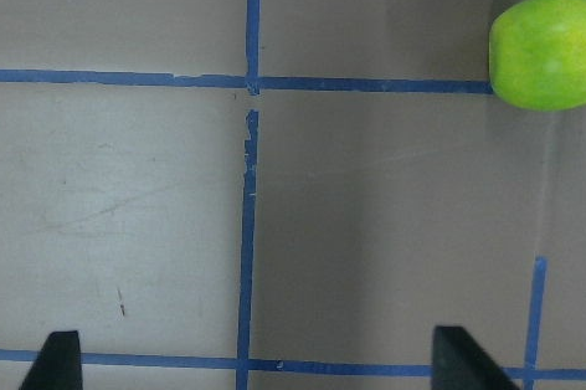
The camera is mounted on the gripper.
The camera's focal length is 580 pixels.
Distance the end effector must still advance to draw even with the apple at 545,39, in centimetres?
23.5 centimetres more.
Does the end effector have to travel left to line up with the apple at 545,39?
No.
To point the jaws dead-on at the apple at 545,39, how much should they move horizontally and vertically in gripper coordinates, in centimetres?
It's 21.0 centimetres to the right and 9.5 centimetres up in the gripper's frame.
